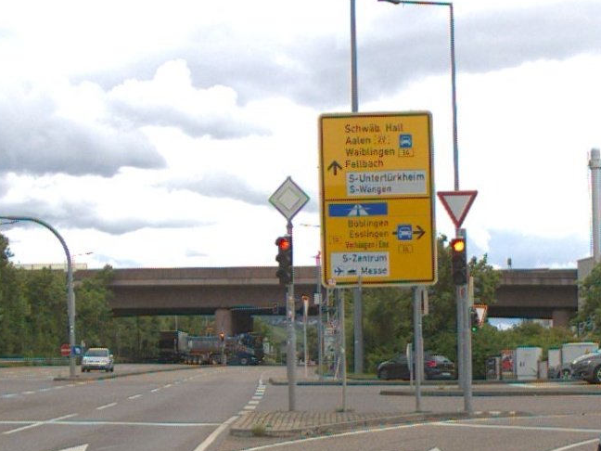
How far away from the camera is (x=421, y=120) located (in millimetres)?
29685

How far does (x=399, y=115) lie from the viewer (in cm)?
2965

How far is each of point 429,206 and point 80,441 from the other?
1042 cm

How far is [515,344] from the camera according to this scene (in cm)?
7128

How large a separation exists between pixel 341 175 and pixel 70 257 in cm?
3175

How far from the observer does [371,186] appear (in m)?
29.5

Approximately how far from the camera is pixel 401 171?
29.5 m

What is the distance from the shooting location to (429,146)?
29.6m

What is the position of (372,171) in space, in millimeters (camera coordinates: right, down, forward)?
(1410, -1010, 29516)

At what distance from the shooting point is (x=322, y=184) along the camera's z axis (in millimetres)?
29470

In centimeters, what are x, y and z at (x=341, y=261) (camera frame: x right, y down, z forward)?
(81, 67, 2935)

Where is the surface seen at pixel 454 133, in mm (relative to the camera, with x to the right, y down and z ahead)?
(4705, -2669, 45982)

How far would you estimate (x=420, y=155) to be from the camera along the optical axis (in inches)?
1165

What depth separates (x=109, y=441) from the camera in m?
21.4
